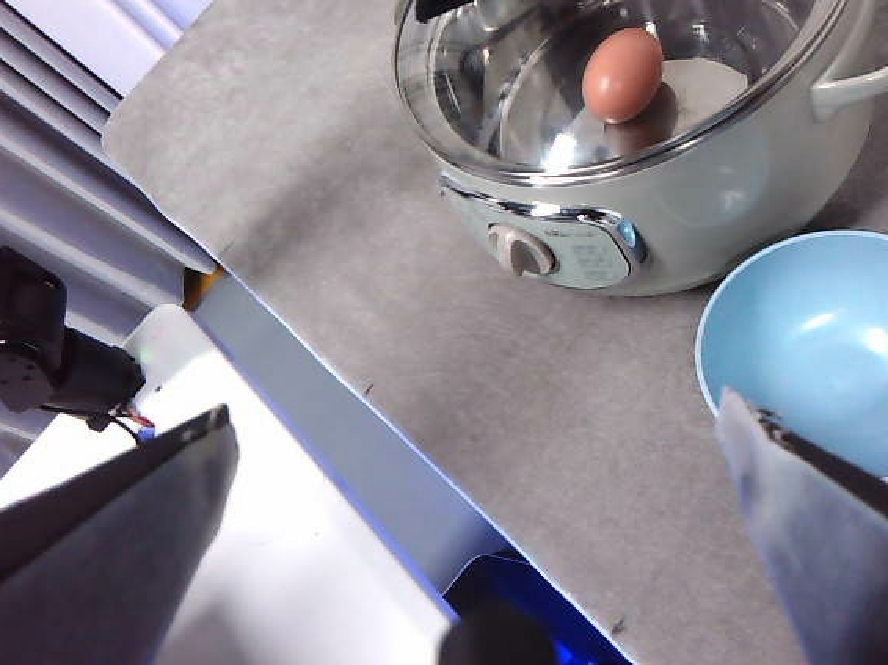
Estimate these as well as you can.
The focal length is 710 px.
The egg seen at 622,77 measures 0.043 meters across.
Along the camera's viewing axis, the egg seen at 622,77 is 0.397 meters out.
